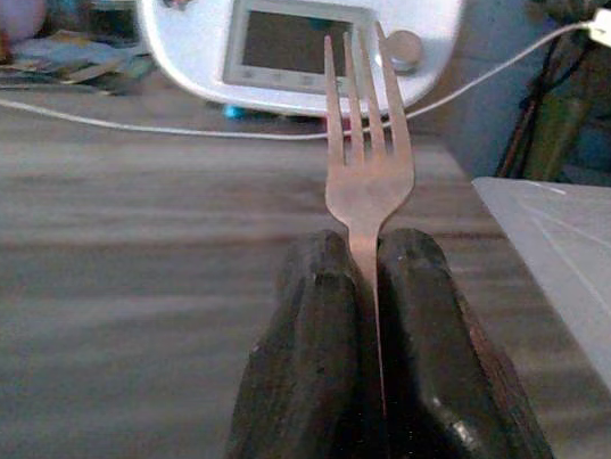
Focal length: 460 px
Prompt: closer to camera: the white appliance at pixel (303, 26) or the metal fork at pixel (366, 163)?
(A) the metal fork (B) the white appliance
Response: A

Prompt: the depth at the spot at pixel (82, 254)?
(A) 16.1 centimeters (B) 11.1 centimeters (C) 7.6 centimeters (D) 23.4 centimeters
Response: D

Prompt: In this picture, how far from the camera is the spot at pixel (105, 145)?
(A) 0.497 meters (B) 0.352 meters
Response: B

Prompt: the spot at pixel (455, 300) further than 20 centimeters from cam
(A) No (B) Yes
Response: A

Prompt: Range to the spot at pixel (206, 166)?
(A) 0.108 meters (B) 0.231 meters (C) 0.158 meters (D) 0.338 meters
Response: D

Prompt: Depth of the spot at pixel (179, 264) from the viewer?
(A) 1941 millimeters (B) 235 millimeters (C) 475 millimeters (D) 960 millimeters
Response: B

